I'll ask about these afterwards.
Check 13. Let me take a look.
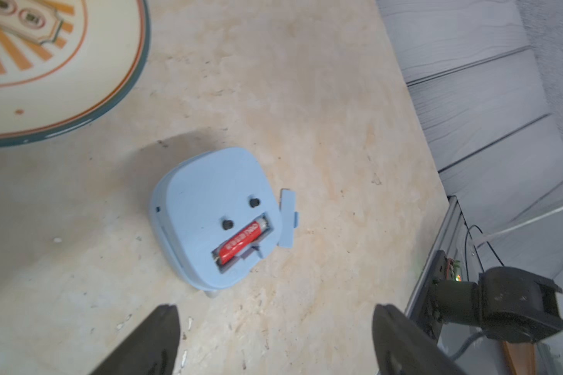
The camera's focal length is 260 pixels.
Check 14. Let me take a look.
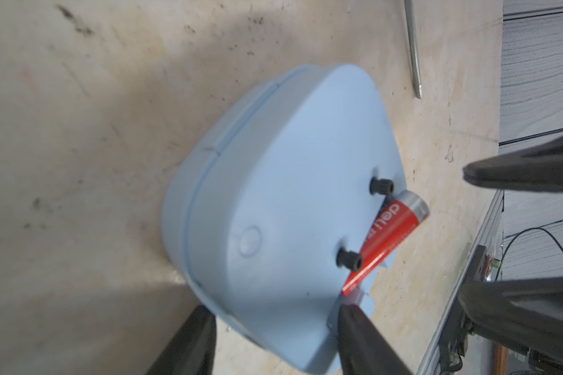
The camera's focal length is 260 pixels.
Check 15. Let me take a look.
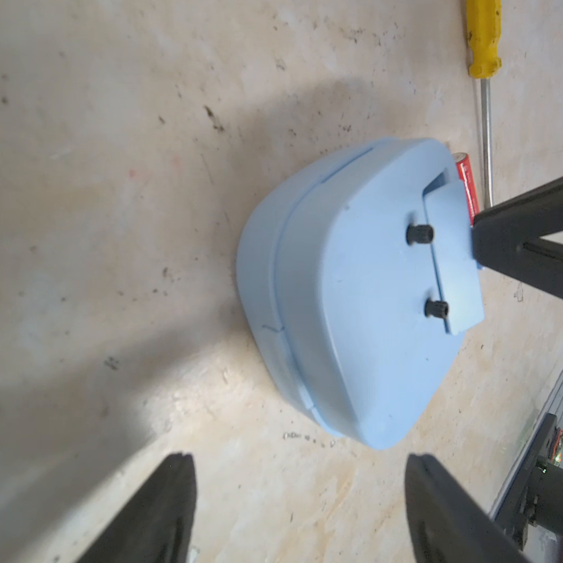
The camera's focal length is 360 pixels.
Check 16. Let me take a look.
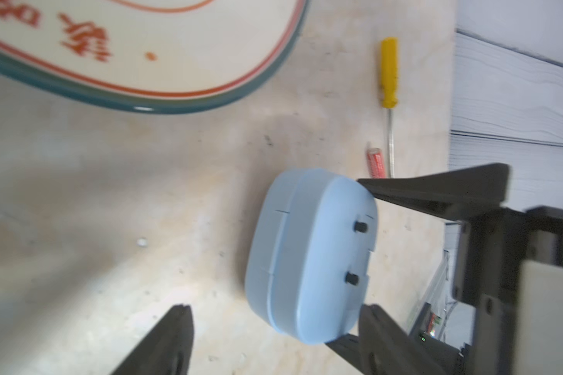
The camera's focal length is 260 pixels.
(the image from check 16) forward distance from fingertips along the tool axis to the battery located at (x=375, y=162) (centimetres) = 17.7
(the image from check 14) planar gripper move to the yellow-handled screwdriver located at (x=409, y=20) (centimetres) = 9.8 to the right / 9.1 up
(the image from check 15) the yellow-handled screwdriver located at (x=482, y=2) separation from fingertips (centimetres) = 23.3
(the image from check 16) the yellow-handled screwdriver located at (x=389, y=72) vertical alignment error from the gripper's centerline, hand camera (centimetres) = 4.6 up
